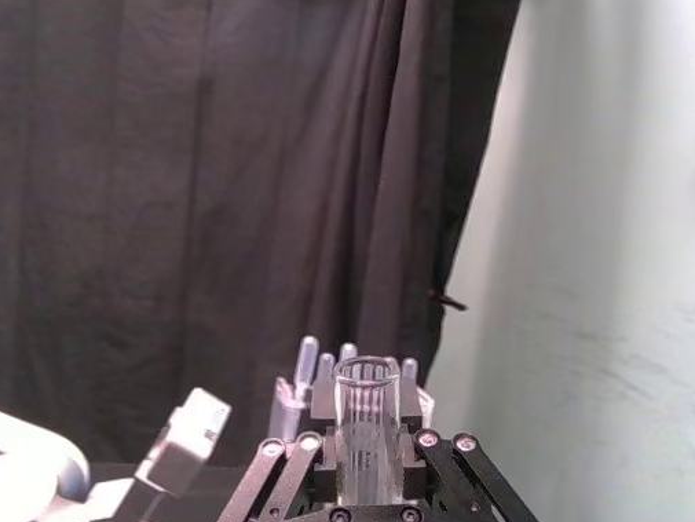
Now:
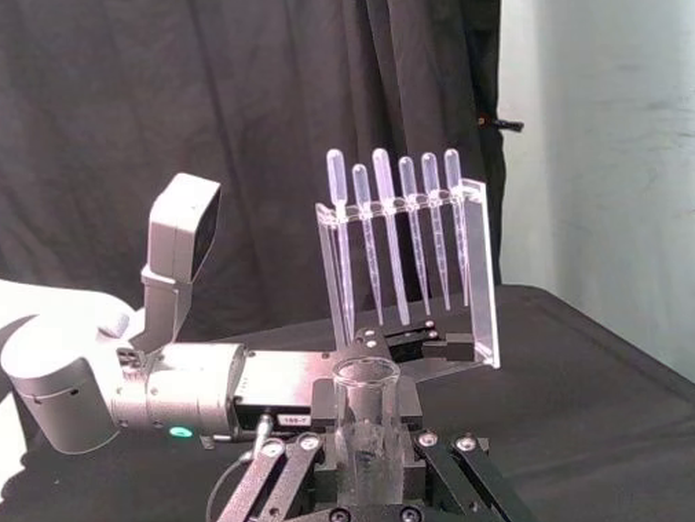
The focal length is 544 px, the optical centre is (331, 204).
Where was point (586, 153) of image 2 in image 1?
[515, 352]
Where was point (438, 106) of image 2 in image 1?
[399, 283]
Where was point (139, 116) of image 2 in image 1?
[113, 193]
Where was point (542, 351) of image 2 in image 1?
out of view
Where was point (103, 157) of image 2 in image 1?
[63, 221]
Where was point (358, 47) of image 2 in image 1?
[341, 200]
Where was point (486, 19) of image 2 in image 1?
[457, 206]
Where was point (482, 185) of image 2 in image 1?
[431, 400]
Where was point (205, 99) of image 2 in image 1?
[182, 197]
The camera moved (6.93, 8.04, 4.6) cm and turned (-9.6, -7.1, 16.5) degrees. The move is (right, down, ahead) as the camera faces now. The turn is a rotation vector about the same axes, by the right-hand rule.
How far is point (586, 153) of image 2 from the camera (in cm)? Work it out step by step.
Match in image 1: (515, 352)
Lens distortion: small
Without the rotation = (515, 352) rotated by (9.6, 7.1, -16.5) degrees = (611, 195)
Parallax in y = 195 - 153 = 42 px
Pixels from centre = 195 - 204 = -9 px
Depth = (focal length * move down - pixels from centre * move ahead) / parallax = (544 * 8.04 - (-9) * 4.6) / 42 = (4373.76 - (-41.4)) / 42 = 4415.16 / 42 = 105.1 cm
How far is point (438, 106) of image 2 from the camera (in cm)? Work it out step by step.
Match in image 1: (399, 283)
Lens distortion: small
Without the rotation = (399, 283) rotated by (9.6, 7.1, -16.5) degrees = (474, 161)
Parallax in y = 161 - 106 = 55 px
Pixels from centre = 161 - 204 = -43 px
Depth = (focal length * move down - pixels from centre * move ahead) / parallax = (544 * 8.04 - (-43) * 4.6) / 55 = (4373.76 - (-197.8)) / 55 = 4571.56 / 55 = 83.1 cm
